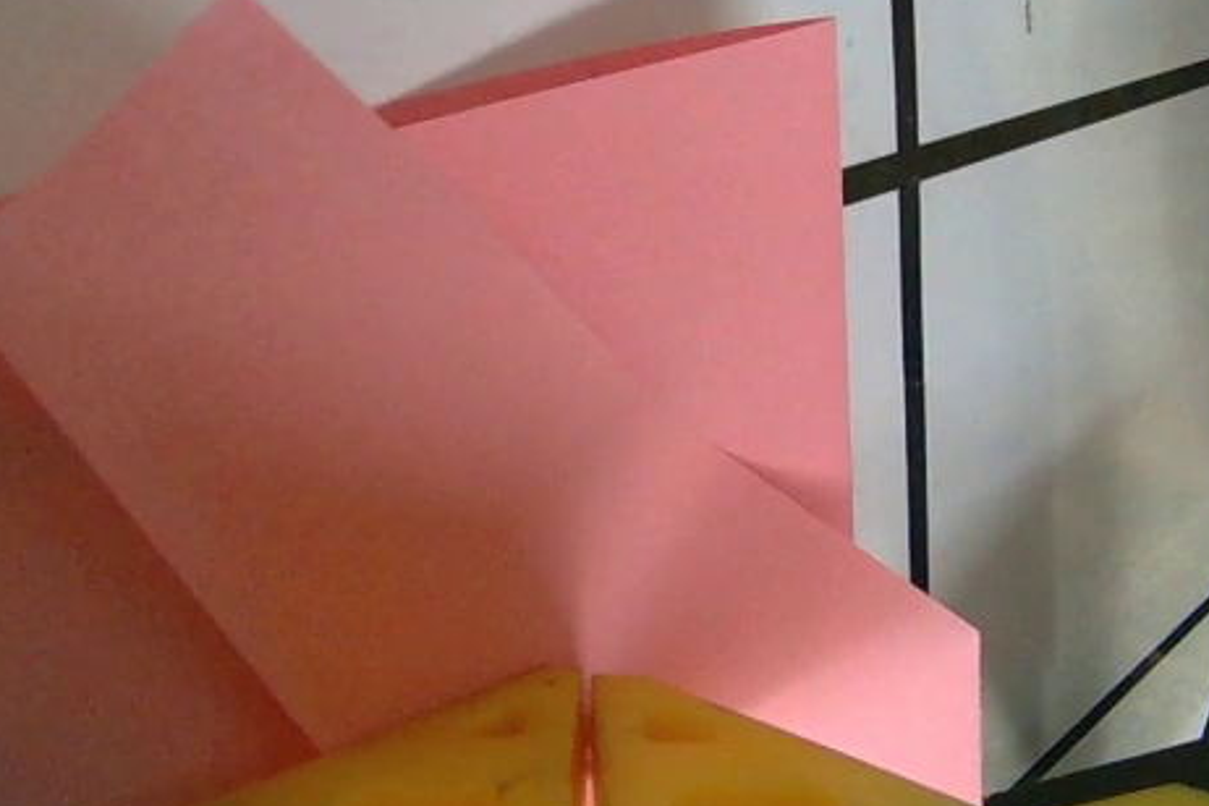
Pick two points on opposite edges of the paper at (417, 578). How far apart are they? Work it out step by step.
Physical size ≈ 3.4 cm
Edge pixels: (295, 718), (610, 358)
Size in pixels = √((610 − 295)² + (718 − 358)²) = 478 px
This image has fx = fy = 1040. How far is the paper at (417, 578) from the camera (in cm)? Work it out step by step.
Depth = focal length × physical size / size in pixels = 1040 × 3.4 / 478 = 7.4 cm
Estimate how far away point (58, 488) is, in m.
0.07
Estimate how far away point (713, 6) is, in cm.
9.2
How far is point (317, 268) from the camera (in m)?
0.07
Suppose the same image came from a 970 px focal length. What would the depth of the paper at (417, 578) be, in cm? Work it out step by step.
Depth = focal length × physical size / size in pixels = 970 × 3.4 / 478 = 6.9 cm
